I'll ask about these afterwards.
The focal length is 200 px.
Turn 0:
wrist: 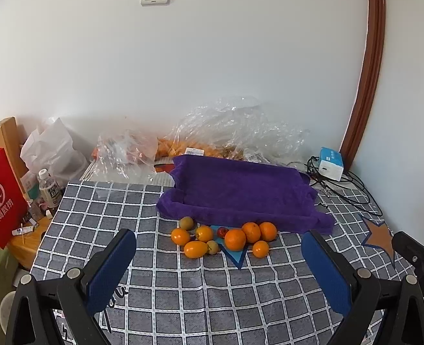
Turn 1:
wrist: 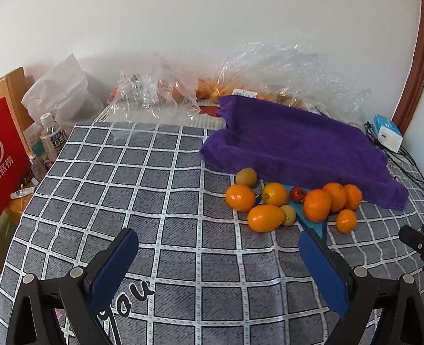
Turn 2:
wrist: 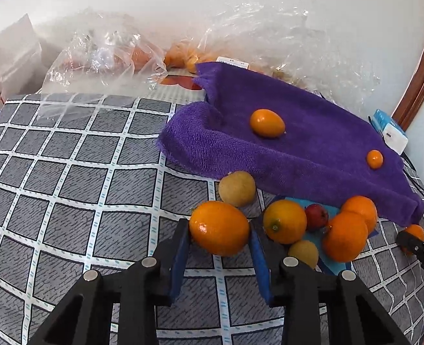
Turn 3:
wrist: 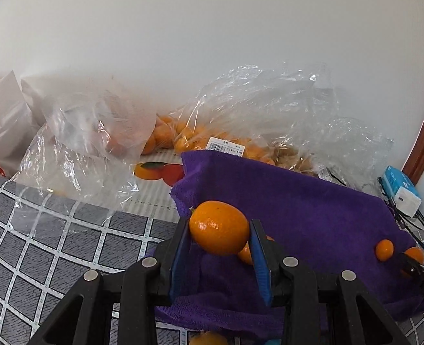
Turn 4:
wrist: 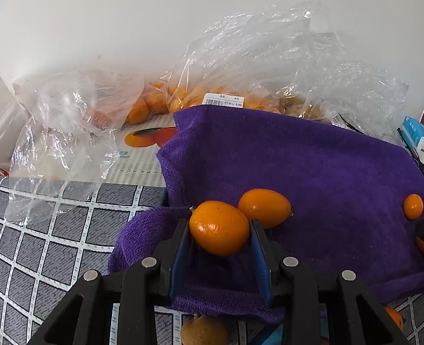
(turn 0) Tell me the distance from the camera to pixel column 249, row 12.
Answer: 0.458 m
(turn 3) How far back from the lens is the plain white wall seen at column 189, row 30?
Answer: 0.289 m
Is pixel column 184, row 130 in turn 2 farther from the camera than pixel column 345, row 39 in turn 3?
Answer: no
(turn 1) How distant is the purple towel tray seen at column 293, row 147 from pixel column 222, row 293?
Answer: 0.276 m
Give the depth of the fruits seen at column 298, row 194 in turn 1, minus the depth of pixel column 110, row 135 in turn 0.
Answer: -0.270 m
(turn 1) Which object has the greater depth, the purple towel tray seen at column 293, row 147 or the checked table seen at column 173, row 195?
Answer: the purple towel tray
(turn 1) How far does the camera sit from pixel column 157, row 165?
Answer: 0.277 m
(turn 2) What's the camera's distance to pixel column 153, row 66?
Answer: 0.206 m
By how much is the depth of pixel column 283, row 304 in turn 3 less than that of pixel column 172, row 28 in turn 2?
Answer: 0.269 m
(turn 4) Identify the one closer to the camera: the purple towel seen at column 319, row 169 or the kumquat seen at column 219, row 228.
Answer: the kumquat
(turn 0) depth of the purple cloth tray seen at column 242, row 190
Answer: 0.493 m
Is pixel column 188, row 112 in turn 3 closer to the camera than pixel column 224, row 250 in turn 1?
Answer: no
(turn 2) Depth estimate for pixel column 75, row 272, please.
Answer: 0.088 m
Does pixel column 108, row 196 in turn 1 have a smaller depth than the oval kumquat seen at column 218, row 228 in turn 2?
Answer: no
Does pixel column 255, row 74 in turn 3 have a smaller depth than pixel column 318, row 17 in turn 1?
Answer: yes
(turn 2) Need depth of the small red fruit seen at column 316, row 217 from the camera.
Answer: 0.140 m
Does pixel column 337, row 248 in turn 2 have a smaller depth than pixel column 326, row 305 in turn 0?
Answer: yes
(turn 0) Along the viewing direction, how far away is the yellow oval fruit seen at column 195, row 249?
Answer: 0.317 m
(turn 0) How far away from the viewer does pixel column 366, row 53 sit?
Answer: 0.489 m
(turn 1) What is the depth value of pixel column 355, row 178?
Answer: 0.244 m
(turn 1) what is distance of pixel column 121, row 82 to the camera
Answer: 0.355 m
